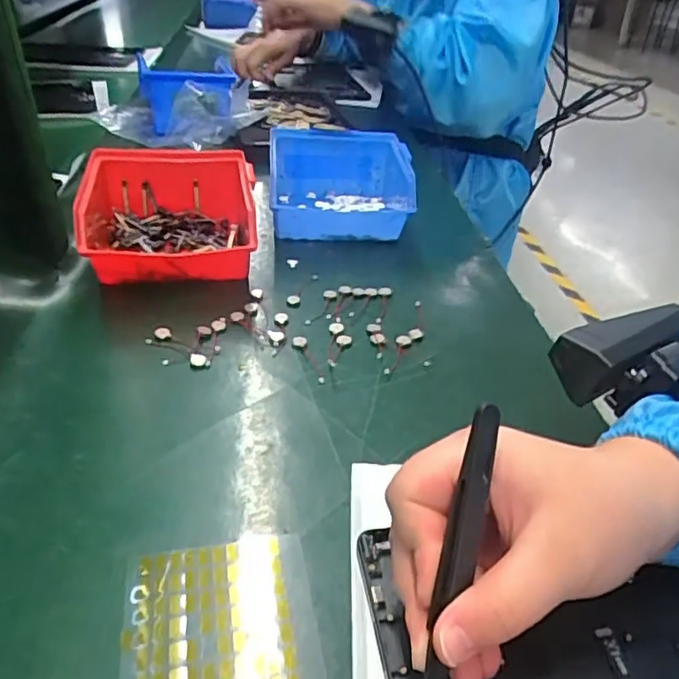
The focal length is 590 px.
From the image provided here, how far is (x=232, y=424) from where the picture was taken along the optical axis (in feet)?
1.089

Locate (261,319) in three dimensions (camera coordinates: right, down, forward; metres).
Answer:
(-0.054, -0.014, 0.414)

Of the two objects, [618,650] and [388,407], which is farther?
[388,407]

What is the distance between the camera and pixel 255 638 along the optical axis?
23.4cm

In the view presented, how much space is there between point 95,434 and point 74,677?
12.9 cm

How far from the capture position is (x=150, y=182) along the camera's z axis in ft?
1.624

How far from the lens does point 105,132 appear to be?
67.6 cm

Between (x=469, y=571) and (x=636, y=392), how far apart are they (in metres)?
0.125

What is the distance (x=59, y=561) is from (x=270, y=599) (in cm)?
9.4

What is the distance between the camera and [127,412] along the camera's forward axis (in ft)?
1.098

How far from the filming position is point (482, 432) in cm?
21.4

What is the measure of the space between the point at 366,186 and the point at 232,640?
455 millimetres

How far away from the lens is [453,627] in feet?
0.638

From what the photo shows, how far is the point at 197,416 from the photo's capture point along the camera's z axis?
335 millimetres

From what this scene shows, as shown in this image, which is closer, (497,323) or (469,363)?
(469,363)

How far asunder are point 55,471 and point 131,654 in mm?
110

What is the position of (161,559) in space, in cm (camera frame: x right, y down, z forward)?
(-7.7, 9.6, 25.9)

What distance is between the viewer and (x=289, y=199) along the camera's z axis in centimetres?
58.8

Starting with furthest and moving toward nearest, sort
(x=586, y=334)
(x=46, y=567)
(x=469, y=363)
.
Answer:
(x=469, y=363) > (x=586, y=334) > (x=46, y=567)

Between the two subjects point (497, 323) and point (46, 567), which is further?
point (497, 323)

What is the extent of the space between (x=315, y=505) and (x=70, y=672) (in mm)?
120

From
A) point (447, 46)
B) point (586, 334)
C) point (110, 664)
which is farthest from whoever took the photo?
point (447, 46)

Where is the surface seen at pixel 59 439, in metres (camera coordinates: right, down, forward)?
(-0.149, 0.053, 0.316)
